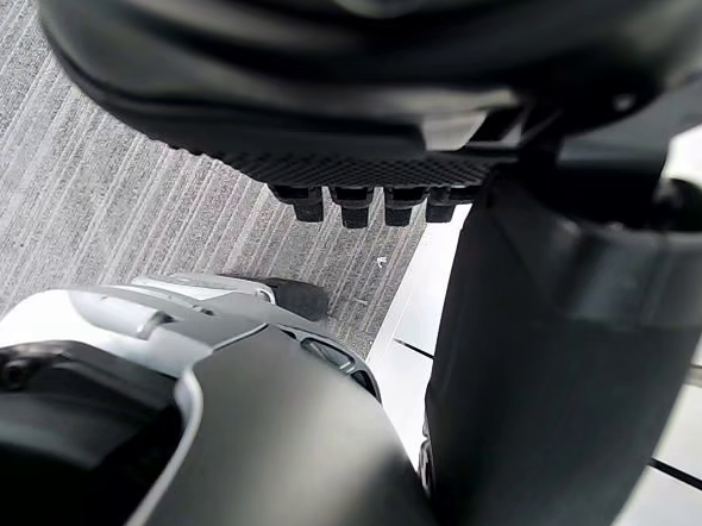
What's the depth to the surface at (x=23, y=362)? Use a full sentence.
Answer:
The surface at (x=23, y=362) sits 5.9 centimeters from the camera.
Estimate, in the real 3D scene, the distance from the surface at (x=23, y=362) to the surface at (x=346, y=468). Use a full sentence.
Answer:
A string stretched from the surface at (x=23, y=362) to the surface at (x=346, y=468) would measure 5.6 centimeters.
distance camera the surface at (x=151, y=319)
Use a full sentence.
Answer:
Judging by eye, the surface at (x=151, y=319) is 8.9 centimeters from the camera.
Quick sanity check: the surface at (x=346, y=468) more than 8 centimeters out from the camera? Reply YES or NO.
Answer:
NO
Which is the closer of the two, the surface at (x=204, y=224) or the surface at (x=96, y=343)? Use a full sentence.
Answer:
Checking the surface at (x=204, y=224) against the surface at (x=96, y=343), the one with less depth is the surface at (x=96, y=343).
